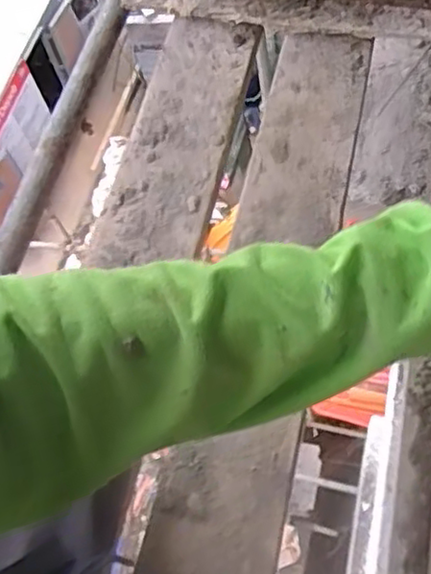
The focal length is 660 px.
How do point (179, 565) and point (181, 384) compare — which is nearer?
point (181, 384)

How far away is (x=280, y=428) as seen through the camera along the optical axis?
78.3 centimetres

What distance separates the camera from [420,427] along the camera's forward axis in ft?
2.841

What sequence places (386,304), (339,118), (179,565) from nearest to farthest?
(386,304) → (179,565) → (339,118)

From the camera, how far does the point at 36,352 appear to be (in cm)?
28.2

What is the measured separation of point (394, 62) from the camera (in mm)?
2250

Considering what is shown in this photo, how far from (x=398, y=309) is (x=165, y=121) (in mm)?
828

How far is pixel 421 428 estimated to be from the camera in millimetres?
865

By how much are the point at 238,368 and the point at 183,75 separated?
0.854 metres

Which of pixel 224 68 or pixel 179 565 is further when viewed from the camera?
pixel 224 68

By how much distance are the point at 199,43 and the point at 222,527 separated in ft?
2.474

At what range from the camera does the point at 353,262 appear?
277 mm

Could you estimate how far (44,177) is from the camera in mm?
1044

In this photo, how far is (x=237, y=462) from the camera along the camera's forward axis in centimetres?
77.3

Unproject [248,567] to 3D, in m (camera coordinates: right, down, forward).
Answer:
(0.036, 0.292, 0.724)

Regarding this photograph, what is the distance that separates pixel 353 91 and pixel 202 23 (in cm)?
29.8

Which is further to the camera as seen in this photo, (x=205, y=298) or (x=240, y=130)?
(x=240, y=130)

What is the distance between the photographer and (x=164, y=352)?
288mm

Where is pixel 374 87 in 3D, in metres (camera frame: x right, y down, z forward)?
(0.554, -0.693, 2.190)

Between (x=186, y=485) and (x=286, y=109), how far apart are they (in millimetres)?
558

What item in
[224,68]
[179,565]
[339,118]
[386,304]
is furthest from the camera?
[224,68]

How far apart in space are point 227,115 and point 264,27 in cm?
18.7

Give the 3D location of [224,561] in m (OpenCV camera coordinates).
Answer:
(0.011, 0.286, 0.727)
